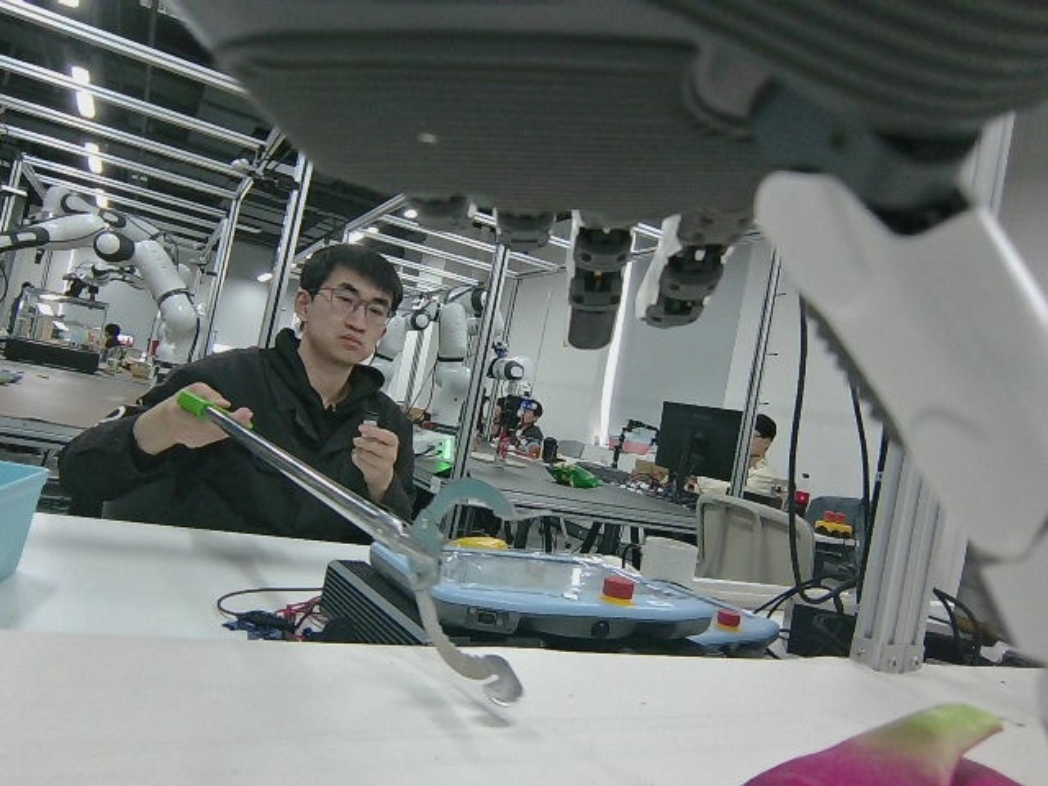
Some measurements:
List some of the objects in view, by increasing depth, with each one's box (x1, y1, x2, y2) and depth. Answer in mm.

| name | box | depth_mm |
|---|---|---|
| blue control panel | [370, 544, 779, 653] | 649 |
| light blue plastic bin | [0, 462, 49, 580] | 746 |

